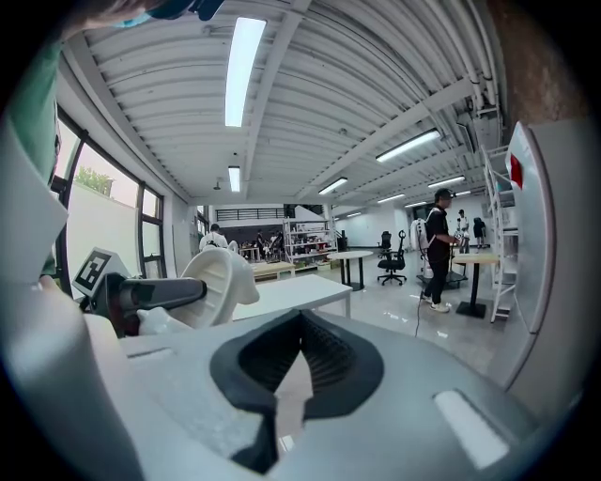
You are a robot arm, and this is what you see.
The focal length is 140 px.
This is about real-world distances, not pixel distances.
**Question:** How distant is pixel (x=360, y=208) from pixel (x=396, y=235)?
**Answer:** 1.82m

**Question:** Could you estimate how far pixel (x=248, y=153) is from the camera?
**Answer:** 2.07m

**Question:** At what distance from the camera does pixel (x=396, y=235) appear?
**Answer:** 4.98m

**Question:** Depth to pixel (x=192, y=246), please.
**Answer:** 2.96m

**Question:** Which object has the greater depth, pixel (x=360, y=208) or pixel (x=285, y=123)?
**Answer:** Pixel (x=360, y=208)

